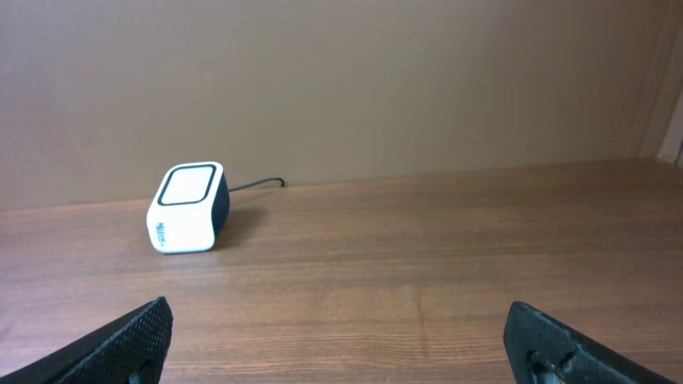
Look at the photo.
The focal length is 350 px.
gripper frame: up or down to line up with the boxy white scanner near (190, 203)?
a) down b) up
a
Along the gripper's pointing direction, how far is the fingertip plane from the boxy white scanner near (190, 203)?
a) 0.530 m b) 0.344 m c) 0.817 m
b
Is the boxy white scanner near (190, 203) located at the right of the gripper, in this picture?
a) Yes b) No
b
